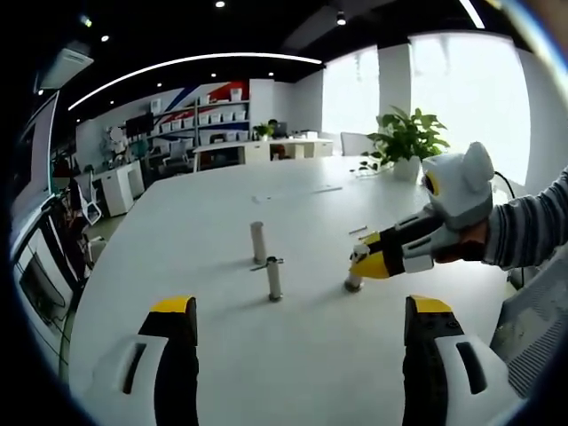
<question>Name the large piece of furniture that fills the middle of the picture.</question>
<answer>It is a large white table.</answer>
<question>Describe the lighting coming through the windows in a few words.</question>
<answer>Very bright and overexposed.</answer>
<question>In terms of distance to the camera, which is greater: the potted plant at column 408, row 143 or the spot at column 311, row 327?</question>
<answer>the potted plant at column 408, row 143</answer>
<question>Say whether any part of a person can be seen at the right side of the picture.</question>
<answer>Yes, an arm in a striped sleeve is visible at the right.</answer>
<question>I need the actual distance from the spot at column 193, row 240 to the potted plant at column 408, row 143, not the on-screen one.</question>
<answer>~862 millimeters</answer>
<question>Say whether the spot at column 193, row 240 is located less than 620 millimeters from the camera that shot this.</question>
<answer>yes</answer>
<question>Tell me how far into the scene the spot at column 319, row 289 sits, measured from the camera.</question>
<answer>~236 millimeters</answer>
